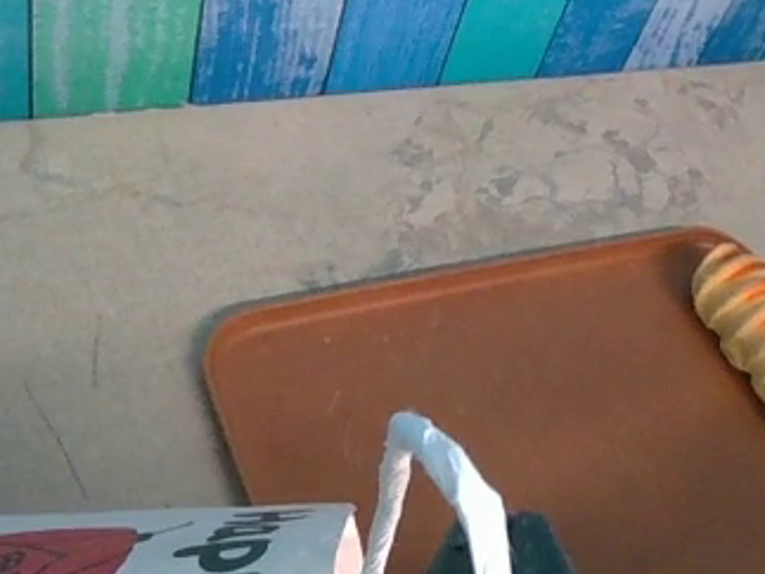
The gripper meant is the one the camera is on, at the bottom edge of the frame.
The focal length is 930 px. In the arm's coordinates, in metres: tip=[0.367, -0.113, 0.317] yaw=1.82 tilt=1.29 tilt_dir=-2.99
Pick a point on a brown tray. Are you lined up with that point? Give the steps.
Brown tray: pixel (742, 556)
Going straight down, the gripper lands: below the image
Error right in the image ≈ 0.235 m
Error up in the image ≈ 0.187 m
Image right, in the arm's axes = (cos(yaw), sin(yaw)) = (cos(1.82), sin(1.82)) = (-0.247, 0.969)
Image up, in the arm's axes = (-sin(yaw), cos(yaw)) = (-0.969, -0.247)
Move = error right · image right + error up · image up = 0.235 · (-0.247, 0.969) + 0.187 · (-0.969, -0.247) = (-0.239, 0.182) m
Target = tip + move = (0.367, -0.113) + (-0.239, 0.182) = (0.128, 0.069) m
Distance to move = √((-0.239)² + 0.182²) = 0.300 m
Lined up (within 0.02 m)? 0.300 ≥ 0.02, so no
